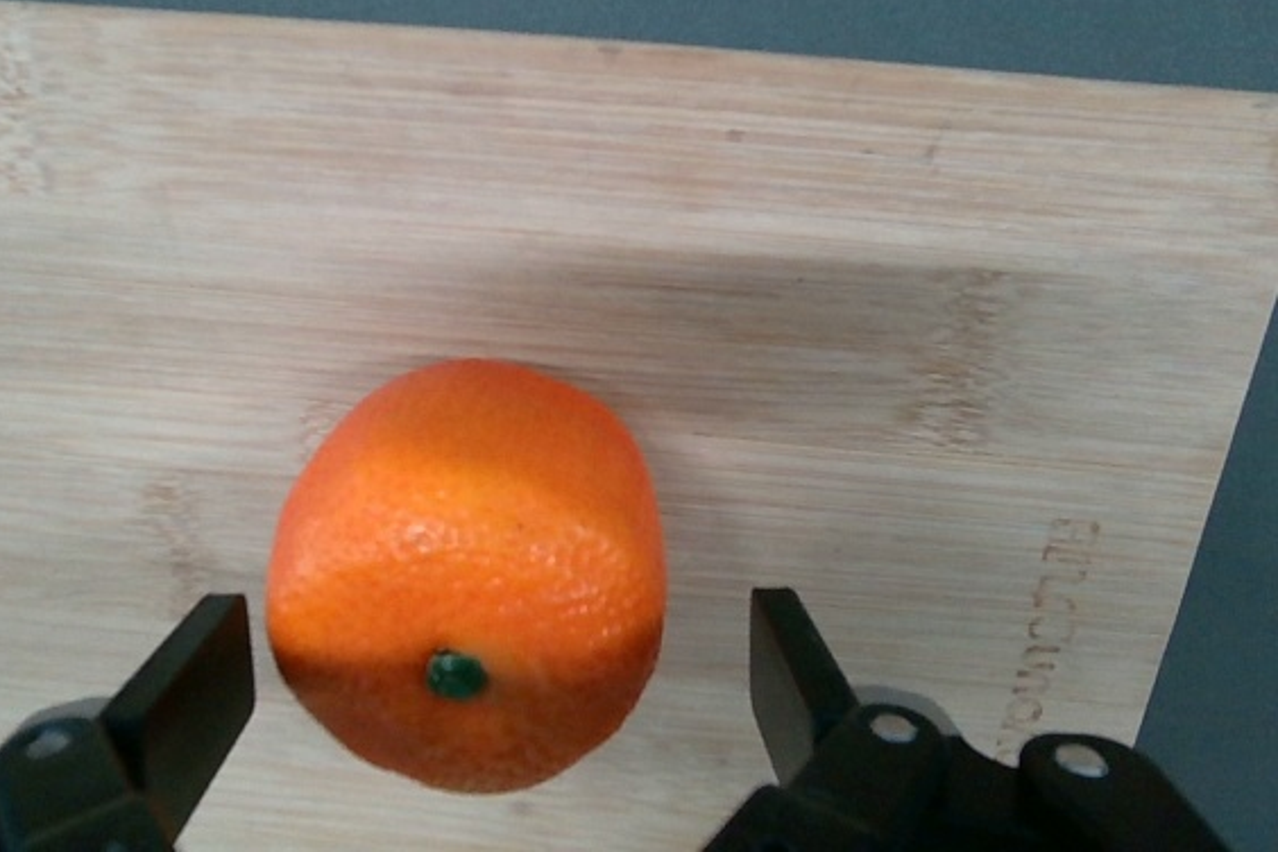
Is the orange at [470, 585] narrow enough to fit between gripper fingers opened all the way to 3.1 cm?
No
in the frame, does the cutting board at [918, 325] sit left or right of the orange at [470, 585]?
Right
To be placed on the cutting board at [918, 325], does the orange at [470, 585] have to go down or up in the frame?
Up
